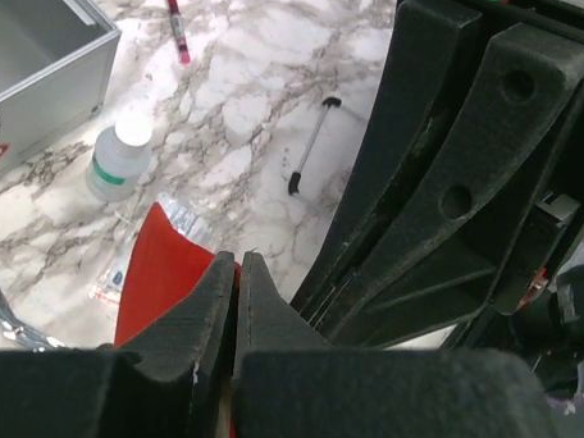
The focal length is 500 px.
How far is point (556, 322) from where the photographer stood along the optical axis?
1.827ft

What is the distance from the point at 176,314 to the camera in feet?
0.32

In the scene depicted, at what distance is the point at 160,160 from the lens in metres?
0.49

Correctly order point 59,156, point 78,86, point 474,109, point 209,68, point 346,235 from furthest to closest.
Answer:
point 209,68, point 59,156, point 78,86, point 346,235, point 474,109

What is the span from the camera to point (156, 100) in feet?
1.67

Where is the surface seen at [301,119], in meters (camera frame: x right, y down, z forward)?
(0.011, -0.117, 0.586)

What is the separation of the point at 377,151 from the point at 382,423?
12.5 centimetres

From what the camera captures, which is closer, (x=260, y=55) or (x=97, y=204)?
(x=97, y=204)

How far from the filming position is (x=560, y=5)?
0.418 feet

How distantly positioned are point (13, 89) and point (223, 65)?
0.28 m

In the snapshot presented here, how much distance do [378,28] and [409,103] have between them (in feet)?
2.05

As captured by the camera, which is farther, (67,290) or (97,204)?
(97,204)

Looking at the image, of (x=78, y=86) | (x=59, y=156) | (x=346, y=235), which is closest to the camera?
(x=346, y=235)

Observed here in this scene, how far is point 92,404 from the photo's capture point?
1.29 inches

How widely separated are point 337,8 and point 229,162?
31.3 centimetres

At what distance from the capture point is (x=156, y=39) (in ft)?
1.75

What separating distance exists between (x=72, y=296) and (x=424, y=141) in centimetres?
35.4

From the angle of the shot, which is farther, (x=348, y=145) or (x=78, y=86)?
(x=348, y=145)

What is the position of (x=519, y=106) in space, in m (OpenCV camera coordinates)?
(0.054, -0.027, 0.120)

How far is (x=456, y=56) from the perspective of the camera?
131 mm

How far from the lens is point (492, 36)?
0.394 feet

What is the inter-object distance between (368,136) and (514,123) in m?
0.04

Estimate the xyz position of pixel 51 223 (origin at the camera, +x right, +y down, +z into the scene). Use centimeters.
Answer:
(-20.6, 0.4, 41.9)
